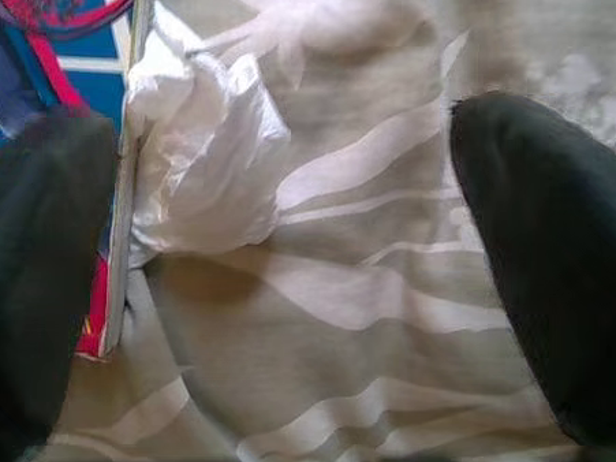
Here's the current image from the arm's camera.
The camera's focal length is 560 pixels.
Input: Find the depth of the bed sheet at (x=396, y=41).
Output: From where the picture was taken, the bed sheet at (x=396, y=41) is about 13.8 centimetres away.
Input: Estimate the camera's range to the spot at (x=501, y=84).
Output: The range from the camera to the spot at (x=501, y=84) is 14.0 centimetres.
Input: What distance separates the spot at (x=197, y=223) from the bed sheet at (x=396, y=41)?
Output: A string stretched from the spot at (x=197, y=223) to the bed sheet at (x=396, y=41) would measure 6.8 centimetres.
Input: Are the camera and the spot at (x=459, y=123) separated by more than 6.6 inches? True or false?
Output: False
